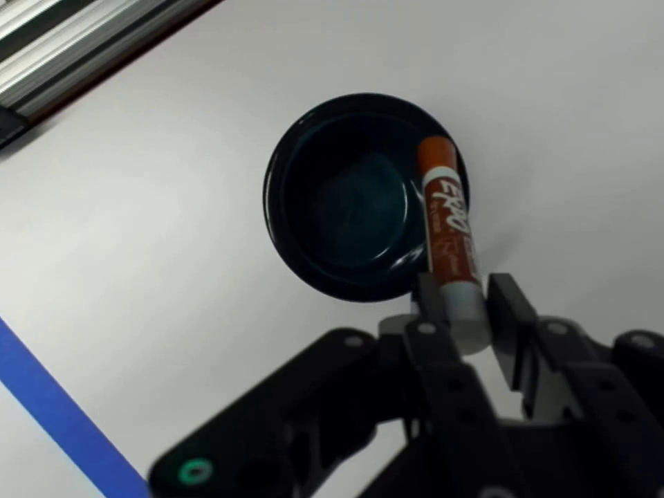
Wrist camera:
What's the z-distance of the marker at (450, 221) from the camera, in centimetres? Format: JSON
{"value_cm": 19.2}

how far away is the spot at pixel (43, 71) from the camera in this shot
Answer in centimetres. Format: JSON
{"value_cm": 29.7}

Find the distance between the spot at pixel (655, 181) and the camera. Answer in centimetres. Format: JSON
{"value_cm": 36.7}

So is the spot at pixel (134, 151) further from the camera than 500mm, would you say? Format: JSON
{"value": false}

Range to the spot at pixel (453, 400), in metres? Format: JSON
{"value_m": 0.091}

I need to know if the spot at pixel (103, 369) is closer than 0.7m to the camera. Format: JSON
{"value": true}

